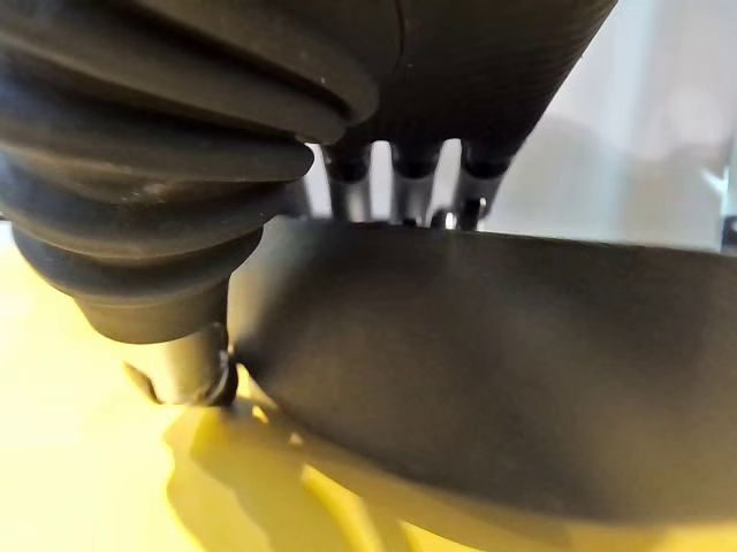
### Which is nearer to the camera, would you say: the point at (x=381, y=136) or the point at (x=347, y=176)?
The point at (x=381, y=136)

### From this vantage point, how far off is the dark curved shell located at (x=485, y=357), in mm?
85 millimetres

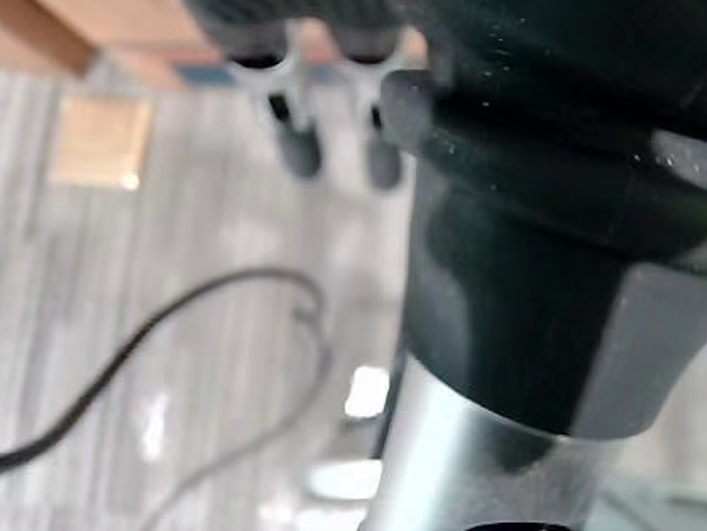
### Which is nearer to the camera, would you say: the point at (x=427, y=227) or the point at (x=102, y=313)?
The point at (x=427, y=227)

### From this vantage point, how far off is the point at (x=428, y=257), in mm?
85 millimetres

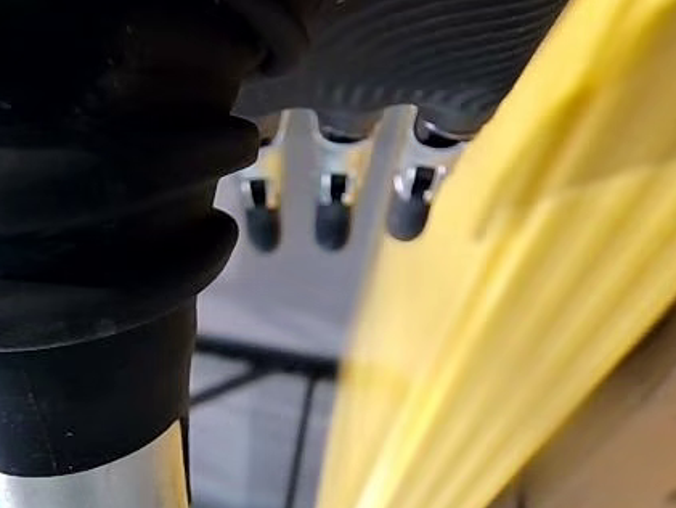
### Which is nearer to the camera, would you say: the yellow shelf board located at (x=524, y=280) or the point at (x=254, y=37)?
The point at (x=254, y=37)

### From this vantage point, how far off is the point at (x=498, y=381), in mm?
229 millimetres

